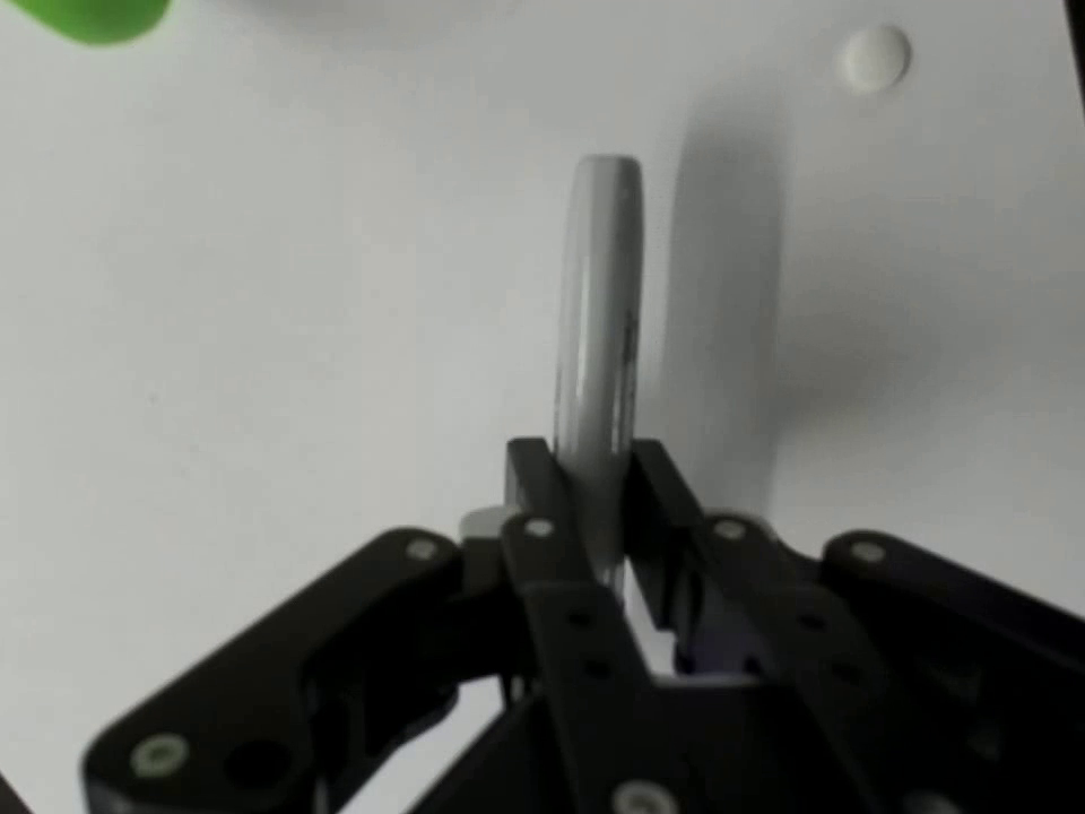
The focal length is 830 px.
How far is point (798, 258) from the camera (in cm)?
18.1
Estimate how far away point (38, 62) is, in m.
0.164
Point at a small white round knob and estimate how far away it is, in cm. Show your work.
Pixel: (873, 60)
Edges: (839, 71), (909, 48)
Apparent span = sqrt((909 - 839)^2 + (71 - 48)^2) = 74 px
True span: about 1.5 cm
Distance from the camera = focal length * true span / apparent span = 830 * 1.5 / 74 = 16.8 cm
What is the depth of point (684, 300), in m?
0.184
